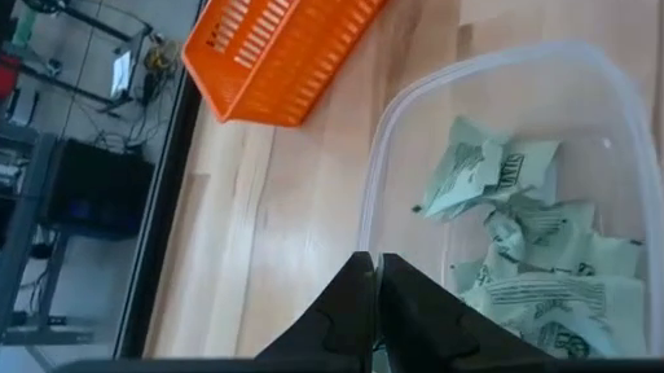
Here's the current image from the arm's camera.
(1) Next: pixel (616, 242) or pixel (161, 201), which is closer to the camera? Tell me briefly.
Solution: Should be pixel (616, 242).
(2) Seen from the camera, which is farther off, pixel (460, 302) or pixel (299, 0)? Tell me briefly.
Solution: I think pixel (299, 0).
(3) Find the depth of pixel (321, 241). I need it in cm. Tell me briefly.
Solution: 24.7 cm, roughly.
(4) Which is more close to camera, pixel (307, 333) or pixel (510, 270)? Tell me briefly.
Solution: Pixel (307, 333) is nearer the lens.
(5) How far apart, point to point, are pixel (460, 302) and pixel (321, 241), in cm? Tell me briefly.
Solution: I'd say 17.3 cm.
